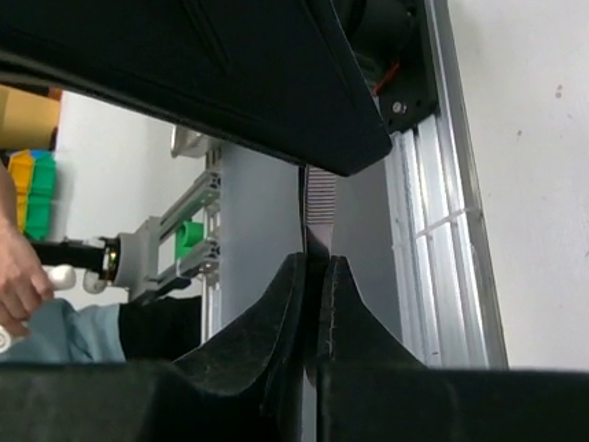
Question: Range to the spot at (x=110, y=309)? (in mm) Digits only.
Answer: 1052

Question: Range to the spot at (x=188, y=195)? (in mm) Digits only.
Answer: 968

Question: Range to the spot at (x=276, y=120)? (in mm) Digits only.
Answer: 98

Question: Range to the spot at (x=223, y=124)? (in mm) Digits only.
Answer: 96

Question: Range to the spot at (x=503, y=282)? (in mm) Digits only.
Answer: 381

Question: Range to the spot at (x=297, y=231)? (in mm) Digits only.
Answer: 659

